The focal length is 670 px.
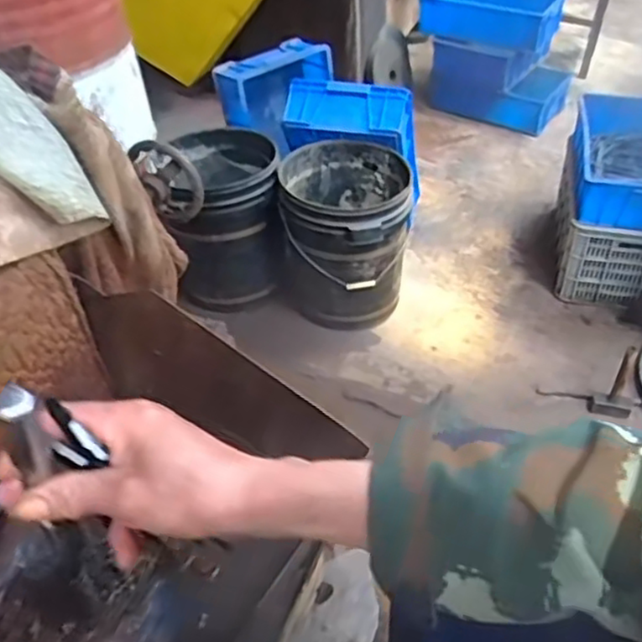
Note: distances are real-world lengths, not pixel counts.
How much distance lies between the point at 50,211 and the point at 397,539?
40.8 cm

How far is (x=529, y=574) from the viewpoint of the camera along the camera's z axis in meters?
0.341

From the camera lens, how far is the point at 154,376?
0.666m

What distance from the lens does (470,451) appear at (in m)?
0.371

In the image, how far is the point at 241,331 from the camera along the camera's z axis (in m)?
1.993

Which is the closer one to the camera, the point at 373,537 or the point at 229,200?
the point at 373,537

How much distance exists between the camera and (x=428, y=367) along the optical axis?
1.835 m

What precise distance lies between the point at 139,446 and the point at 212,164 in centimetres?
186.9

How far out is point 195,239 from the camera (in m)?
1.875

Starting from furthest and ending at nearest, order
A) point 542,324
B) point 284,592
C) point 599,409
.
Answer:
point 542,324, point 599,409, point 284,592

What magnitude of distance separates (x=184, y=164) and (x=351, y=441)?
1.744 feet

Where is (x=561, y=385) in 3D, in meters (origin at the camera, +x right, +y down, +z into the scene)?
(0.666, 0.178, 1.784)

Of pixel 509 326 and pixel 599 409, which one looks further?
pixel 509 326

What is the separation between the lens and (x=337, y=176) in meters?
2.021

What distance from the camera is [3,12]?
1.631 m

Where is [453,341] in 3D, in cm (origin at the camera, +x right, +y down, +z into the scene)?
(39.1, 6.2, 193.0)

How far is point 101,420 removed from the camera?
380 mm

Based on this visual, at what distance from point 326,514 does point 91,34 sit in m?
1.772

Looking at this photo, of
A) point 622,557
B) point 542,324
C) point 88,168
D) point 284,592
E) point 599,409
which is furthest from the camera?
point 542,324

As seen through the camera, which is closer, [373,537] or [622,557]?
[622,557]

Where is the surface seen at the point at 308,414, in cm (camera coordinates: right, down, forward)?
(-1.0, 8.0, 57.4)

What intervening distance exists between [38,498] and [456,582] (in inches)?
9.11

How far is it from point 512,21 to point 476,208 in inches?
29.42
